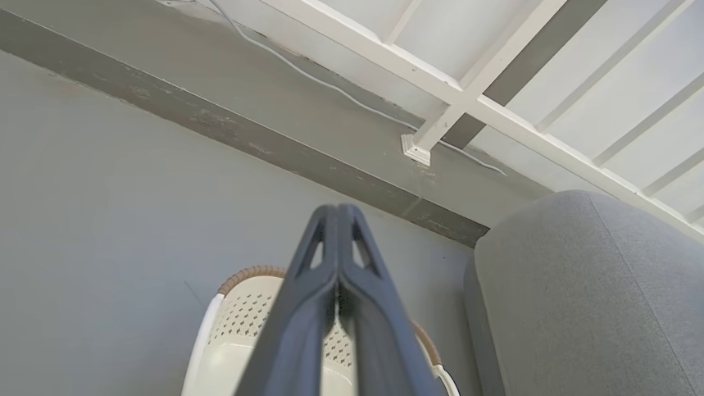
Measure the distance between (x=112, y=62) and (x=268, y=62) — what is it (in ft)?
1.037

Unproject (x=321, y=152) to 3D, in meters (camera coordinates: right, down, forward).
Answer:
(-0.055, -0.085, 0.745)

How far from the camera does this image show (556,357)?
1.697 feet

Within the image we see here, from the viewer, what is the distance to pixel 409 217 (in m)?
0.858

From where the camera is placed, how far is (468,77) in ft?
2.642

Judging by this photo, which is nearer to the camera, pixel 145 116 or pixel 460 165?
pixel 145 116

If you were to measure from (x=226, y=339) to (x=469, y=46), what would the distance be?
858mm

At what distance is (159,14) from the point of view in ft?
2.467

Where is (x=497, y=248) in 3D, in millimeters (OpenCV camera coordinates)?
(242, 83, 686)

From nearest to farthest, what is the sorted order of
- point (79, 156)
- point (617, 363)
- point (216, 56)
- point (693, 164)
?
point (617, 363)
point (79, 156)
point (216, 56)
point (693, 164)

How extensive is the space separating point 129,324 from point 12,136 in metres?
0.323

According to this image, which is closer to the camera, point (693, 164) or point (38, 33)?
point (38, 33)

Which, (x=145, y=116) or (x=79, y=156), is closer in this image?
(x=79, y=156)

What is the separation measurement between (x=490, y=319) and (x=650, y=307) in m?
0.214

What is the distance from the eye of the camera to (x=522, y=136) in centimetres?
87.9

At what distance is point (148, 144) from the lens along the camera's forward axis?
2.094ft

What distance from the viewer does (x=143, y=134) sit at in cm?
64.5

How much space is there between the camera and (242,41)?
2.767ft

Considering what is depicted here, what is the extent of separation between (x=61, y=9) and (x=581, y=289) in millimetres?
889

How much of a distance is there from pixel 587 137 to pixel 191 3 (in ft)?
3.523

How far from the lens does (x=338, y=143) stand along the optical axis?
791mm

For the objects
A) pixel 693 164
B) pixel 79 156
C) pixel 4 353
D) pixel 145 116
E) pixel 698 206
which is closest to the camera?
pixel 4 353

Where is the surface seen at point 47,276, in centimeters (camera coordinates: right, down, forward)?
(-36.0, 9.3, 44.5)
